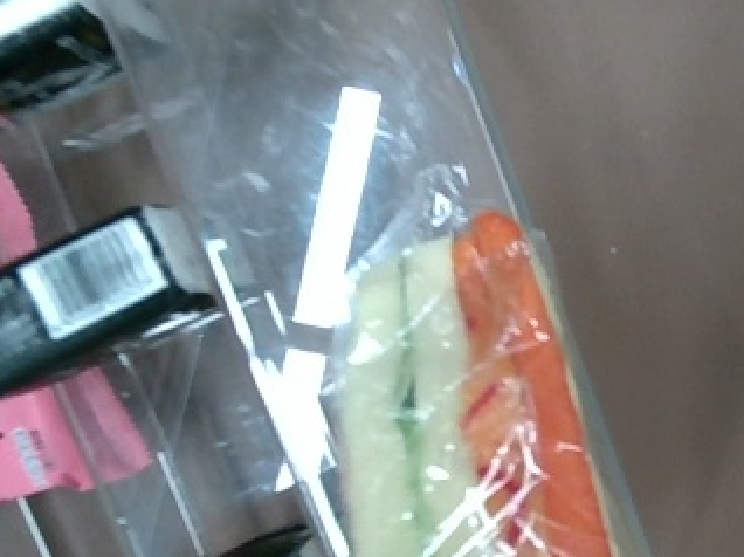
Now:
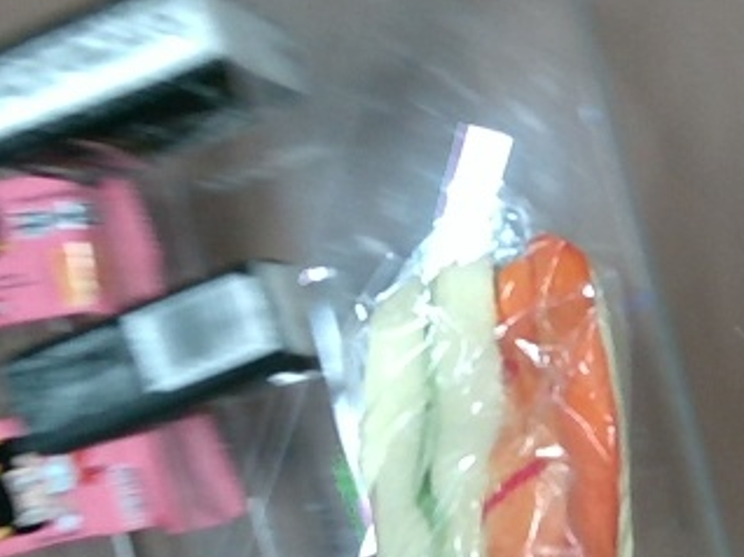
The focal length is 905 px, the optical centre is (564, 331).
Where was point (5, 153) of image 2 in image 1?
out of view
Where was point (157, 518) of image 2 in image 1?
[63, 477]
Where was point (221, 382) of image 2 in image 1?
[119, 323]
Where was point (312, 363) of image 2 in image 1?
[209, 301]
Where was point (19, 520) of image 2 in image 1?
out of view
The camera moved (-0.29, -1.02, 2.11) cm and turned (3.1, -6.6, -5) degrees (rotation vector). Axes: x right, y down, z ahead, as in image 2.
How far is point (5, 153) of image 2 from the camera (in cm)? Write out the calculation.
Match in image 1: out of view, so can't triangulate
Depth ≈ 22.2 cm
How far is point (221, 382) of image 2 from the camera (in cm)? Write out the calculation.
Match in image 1: (119, 323)
Lens distortion: small
Without the rotation = (119, 323) rotated by (-3.1, 6.6, 5) degrees = (242, 339)
Parallax in y = 339 - 382 = -43 px
Pixels from centre = 339 - 331 = 8 px
Depth = (focal length × move down - pixels from centre × move ahead) / parallax = (905 × (-1.02) - 8 × 2.11) / (-43) = (-923.1 - 16.88) / (-43) = -939.98 / (-43) = 21.9 cm
